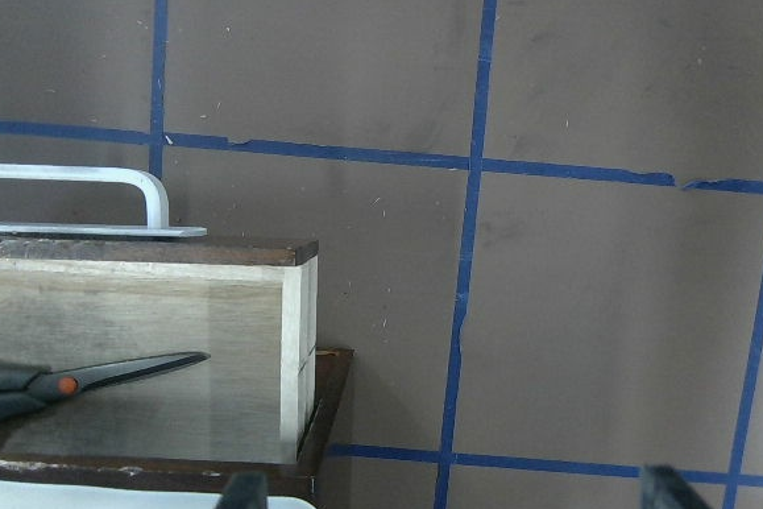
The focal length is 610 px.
Is the scissors at column 12, row 389 found on the right side of the jaws from the camera's view? True or false? -> False
How far does the arm still need to advance before the fingertips are even with the scissors at column 12, row 389? No need to be exact. -> 191 millimeters
